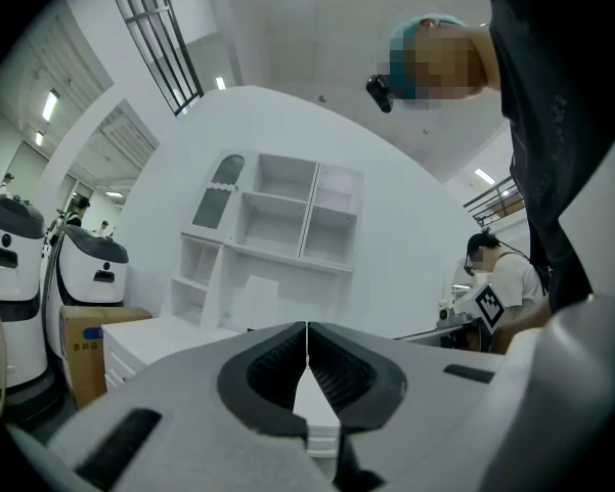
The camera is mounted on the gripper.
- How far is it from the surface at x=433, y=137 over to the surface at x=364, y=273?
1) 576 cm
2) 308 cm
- 1
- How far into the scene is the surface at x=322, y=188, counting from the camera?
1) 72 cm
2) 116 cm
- 2
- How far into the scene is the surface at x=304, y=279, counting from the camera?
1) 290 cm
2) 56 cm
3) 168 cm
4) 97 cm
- 4
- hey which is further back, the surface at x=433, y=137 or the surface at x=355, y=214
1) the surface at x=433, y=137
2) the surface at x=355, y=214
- 1
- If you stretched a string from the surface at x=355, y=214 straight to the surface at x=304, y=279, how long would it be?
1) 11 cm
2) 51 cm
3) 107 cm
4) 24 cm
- 2
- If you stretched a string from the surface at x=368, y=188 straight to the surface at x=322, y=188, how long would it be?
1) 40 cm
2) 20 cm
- 1
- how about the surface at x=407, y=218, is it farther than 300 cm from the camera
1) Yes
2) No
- 2
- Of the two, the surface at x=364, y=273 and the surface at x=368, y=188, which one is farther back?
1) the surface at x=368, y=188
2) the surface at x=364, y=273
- 1
